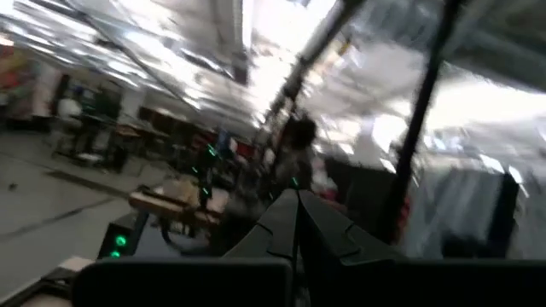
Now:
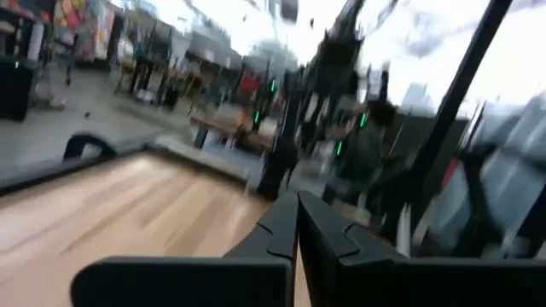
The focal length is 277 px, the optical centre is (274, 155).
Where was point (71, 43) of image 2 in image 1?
[3, 104]
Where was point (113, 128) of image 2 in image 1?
[44, 199]
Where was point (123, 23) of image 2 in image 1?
[68, 82]
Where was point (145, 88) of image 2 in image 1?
[89, 149]
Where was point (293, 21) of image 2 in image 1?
[244, 84]
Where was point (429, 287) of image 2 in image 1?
on the gripper
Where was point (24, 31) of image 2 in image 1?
out of view
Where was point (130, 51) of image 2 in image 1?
[74, 111]
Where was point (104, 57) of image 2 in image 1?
[44, 115]
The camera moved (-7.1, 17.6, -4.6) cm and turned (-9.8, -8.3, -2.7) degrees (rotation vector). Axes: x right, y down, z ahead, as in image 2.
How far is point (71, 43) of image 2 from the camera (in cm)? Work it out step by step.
Same point in image 1: (3, 104)
Lens distortion: small
Corrected for the turn = (3, 104) rotated by (9.8, 8.3, 2.7) degrees = (65, 51)
Parallax in y = 51 - 43 = 8 px, too small to triangulate
Depth ≈ 504.0 cm
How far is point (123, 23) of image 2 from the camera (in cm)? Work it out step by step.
Same point in image 1: (68, 82)
Lens distortion: small
Corrected for the turn = (68, 82) rotated by (9.8, 8.3, 2.7) degrees = (119, 29)
Parallax in y = 29 - 23 = 6 px, too small to triangulate
Depth ≈ 531.4 cm
